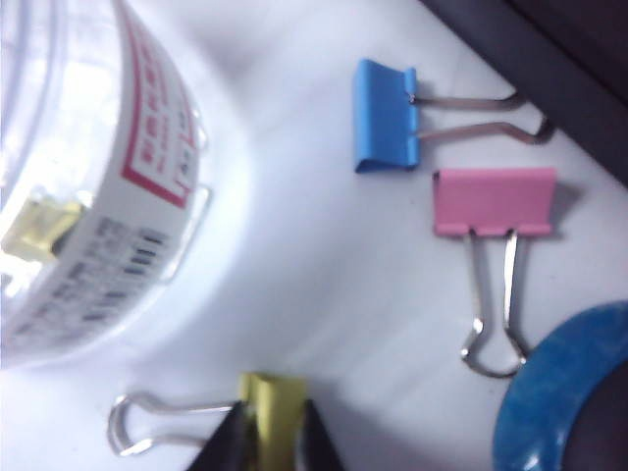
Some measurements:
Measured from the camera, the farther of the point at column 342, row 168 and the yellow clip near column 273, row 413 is the point at column 342, row 168.
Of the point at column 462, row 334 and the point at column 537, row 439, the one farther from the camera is the point at column 462, row 334.
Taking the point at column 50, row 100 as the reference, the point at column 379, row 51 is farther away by 5.5 cm.
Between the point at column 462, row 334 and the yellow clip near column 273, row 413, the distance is 4.8 cm.
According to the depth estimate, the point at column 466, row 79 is 11.5 cm from the camera.
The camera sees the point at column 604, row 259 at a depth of 10.6 cm.
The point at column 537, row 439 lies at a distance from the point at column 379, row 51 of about 9.6 cm.
